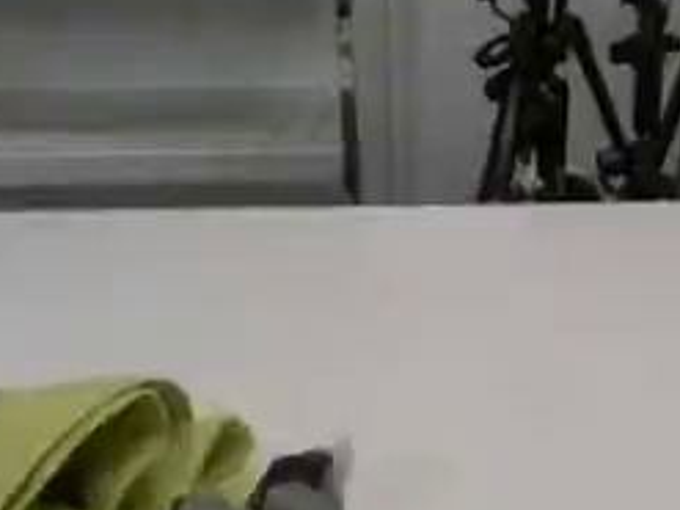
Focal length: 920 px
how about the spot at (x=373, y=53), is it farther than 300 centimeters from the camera No
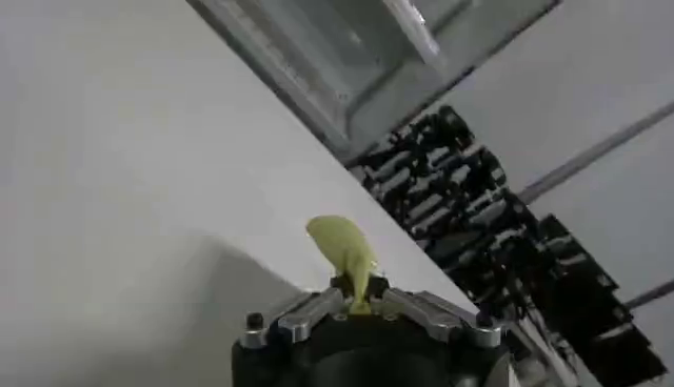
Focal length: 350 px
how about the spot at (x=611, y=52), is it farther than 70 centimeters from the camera Yes
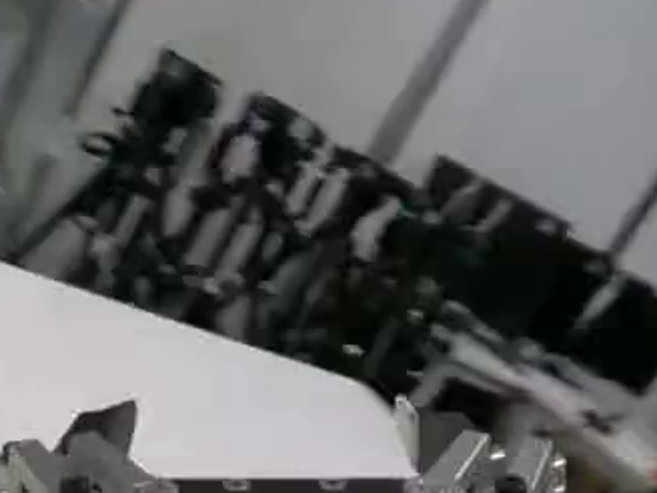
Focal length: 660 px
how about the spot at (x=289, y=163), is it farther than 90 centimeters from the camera Yes
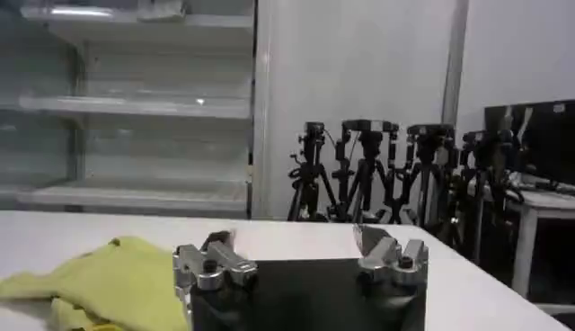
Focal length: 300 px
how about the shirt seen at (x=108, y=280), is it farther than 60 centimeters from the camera No
